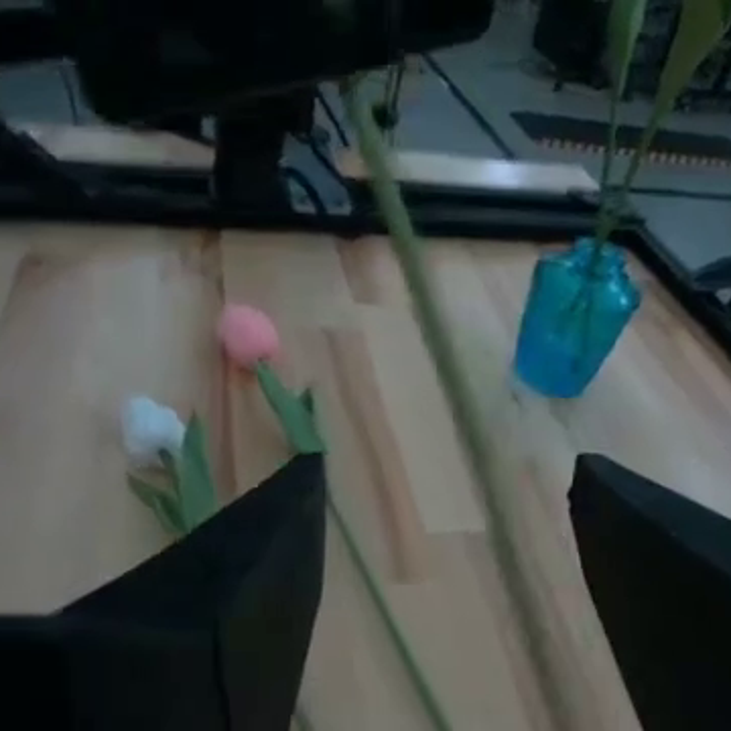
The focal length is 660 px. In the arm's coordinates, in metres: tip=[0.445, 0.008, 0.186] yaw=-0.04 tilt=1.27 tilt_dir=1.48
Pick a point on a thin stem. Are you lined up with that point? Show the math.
Thin stem: pixel (439, 386)
Going straight down, the gripper lands: below the image
Gap right in the image ≈ 0.048 m
Gap up in the image ≈ 0.258 m
Image right, in the arm's axes = (cos(yaw), sin(yaw)) = (cos(-0.04), sin(-0.04)) = (0.999, -0.040)
Image up, in the arm's axes = (-sin(yaw), cos(yaw)) = (0.040, 0.999)
Move = gap right × image right + gap up × image up = 0.048 × (0.999, -0.040) + 0.258 × (0.040, 0.999) = (0.058, 0.256) m
Goal = tip + move = (0.445, 0.008) + (0.058, 0.256) = (0.503, 0.264) m
Length of the move = √(0.058² + 0.256²) = 0.262 m
Lined up (within 0.02 m)? 0.262 ≥ 0.02, so no
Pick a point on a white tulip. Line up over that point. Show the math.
White tulip: pixel (155, 429)
Going straight down, the gripper lands: below the image
Gap right in the image ≈ -0.110 m
Gap up in the image ≈ 0.175 m
Image right, in the arm's axes = (cos(yaw), sin(yaw)) = (cos(-0.04), sin(-0.04)) = (0.999, -0.040)
Image up, in the arm's axes = (-sin(yaw), cos(yaw)) = (0.040, 0.999)
Move = gap right × image right + gap up × image up = -0.110 × (0.999, -0.040) + 0.175 × (0.040, 0.999) = (-0.103, 0.179) m
Goal = tip + move = (0.445, 0.008) + (-0.103, 0.179) = (0.342, 0.187) m
Length of the move = √((-0.103)² + 0.179²) = 0.207 m
Lined up before moving (within 0.02 m)? 0.207 ≥ 0.02, so no
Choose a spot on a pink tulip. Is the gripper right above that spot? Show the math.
Pink tulip: pixel (248, 329)
Going straight down, the gripper lands: below the image
Gap right in the image ≈ -0.076 m
Gap up in the image ≈ 0.260 m
Image right, in the arm's axes = (cos(yaw), sin(yaw)) = (cos(-0.04), sin(-0.04)) = (0.999, -0.040)
Image up, in the arm's axes = (-sin(yaw), cos(yaw)) = (0.040, 0.999)
Move = gap right × image right + gap up × image up = -0.076 × (0.999, -0.040) + 0.260 × (0.040, 0.999) = (-0.066, 0.263) m
Goal = tip + move = (0.445, 0.008) + (-0.066, 0.263) = (0.379, 0.271) m
Length of the move = √((-0.066)² + 0.263²) = 0.271 m
Lined up (within 0.02 m)? 0.271 ≥ 0.02, so no
